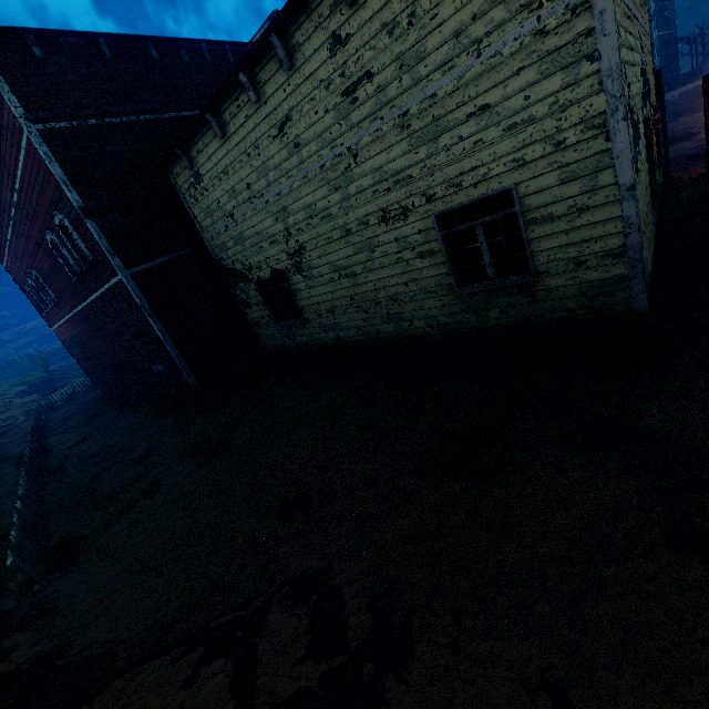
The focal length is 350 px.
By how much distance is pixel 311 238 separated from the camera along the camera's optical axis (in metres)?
8.17

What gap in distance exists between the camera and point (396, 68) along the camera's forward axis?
212 inches

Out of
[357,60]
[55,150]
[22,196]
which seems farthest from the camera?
[22,196]

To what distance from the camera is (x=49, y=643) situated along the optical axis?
5.15 metres

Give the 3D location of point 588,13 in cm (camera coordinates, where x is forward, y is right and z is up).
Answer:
(399, 264, 384)

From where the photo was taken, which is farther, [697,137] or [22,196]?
[697,137]

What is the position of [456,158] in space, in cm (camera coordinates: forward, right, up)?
(555, 160, 306)

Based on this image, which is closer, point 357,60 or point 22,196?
point 357,60

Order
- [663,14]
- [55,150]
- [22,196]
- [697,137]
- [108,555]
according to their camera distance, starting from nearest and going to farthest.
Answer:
[108,555]
[55,150]
[22,196]
[697,137]
[663,14]

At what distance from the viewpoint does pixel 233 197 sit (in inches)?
355

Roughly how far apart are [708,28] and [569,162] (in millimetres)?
71974

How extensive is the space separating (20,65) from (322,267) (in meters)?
9.38

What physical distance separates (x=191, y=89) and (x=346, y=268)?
985cm

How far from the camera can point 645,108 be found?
7.11 meters

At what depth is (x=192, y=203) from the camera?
10.2 metres

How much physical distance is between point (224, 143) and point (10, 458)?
2000 centimetres

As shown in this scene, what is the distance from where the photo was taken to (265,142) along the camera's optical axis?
24.7 ft

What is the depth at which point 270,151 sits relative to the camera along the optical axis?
7.58 m

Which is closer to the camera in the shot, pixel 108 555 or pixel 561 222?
pixel 561 222

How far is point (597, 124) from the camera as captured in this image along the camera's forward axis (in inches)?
174

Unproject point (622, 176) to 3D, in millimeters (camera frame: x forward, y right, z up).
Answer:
(4512, 3405, 2263)

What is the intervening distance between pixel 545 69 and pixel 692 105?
124 feet

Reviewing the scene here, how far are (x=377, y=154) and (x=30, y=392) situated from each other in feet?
158
